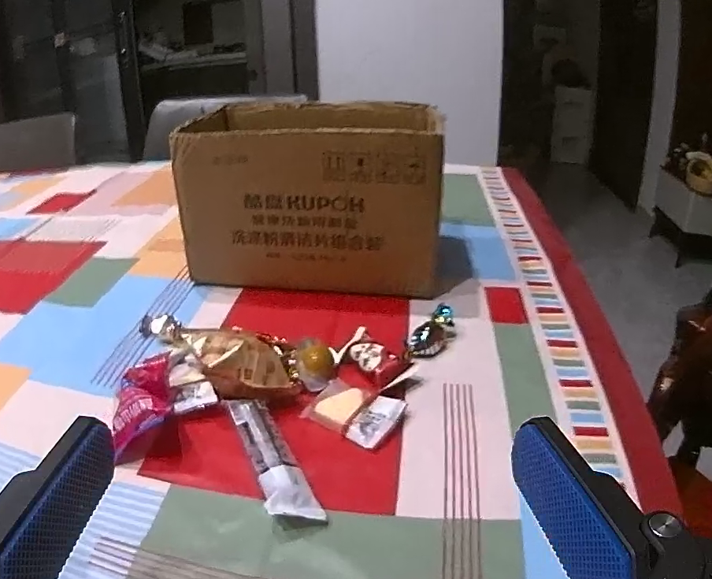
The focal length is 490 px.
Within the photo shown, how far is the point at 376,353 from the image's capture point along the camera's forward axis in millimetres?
344

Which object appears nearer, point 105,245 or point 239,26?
point 105,245

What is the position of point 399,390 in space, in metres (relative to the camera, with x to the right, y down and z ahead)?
(0.031, 0.071, 0.338)

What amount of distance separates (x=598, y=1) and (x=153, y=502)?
390.8 centimetres

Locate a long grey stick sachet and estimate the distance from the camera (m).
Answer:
(279, 469), 0.255 m

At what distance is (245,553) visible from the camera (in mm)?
225

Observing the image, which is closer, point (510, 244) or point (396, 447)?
point (396, 447)

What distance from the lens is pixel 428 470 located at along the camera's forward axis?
27.6 centimetres

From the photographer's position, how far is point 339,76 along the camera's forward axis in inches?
57.85

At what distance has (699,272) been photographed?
6.448 feet

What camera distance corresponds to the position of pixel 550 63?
10.797ft

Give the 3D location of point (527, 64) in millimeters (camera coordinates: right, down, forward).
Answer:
(1389, -1751, 3390)

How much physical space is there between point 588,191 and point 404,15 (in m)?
2.120

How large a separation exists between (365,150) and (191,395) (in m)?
0.225

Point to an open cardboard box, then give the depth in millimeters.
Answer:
(311, 202), 400 millimeters

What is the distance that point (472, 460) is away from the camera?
0.923ft

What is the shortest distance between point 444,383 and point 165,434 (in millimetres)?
198

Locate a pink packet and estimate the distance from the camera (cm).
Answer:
(142, 414), 27.1 cm

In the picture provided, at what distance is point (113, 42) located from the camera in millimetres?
1547

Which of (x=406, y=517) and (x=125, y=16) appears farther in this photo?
(x=125, y=16)

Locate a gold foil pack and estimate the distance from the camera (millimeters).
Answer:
(244,359), 310 millimeters
